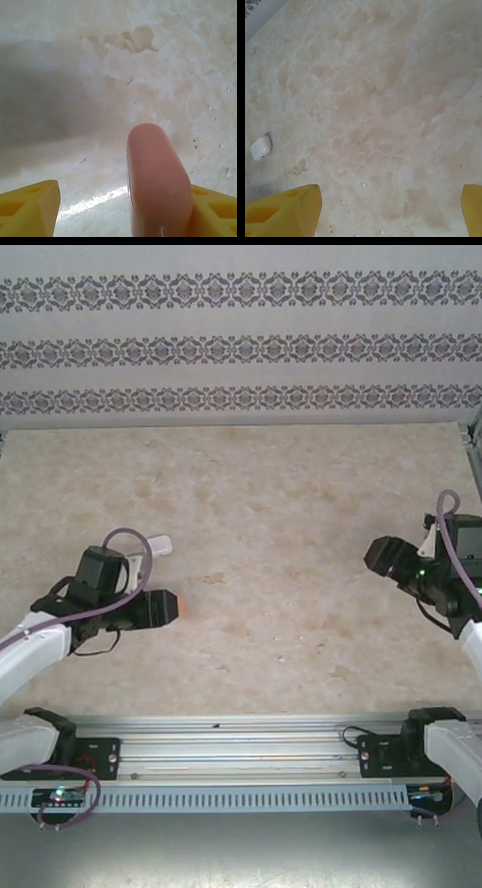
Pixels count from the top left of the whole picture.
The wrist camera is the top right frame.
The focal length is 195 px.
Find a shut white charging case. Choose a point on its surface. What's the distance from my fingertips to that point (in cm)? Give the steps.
Where the fingertips would meet: pixel (391, 193), depth ≈ 9.3 cm
Shut white charging case: pixel (261, 147), depth ≈ 43.4 cm
Ahead = object depth - fingertip depth = 43.4 - 9.3 = 34.1 cm
Right of the fingertips ≈ -29.2 cm
Down from the fingertips ≈ 2.5 cm
Straight-line distance = √(ahead² + right² + down²) = √(34.1² + (-29.2)² + 2.5²) = 45.0 cm
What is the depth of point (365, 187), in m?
0.303
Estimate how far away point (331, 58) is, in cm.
38.4
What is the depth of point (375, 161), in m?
0.301
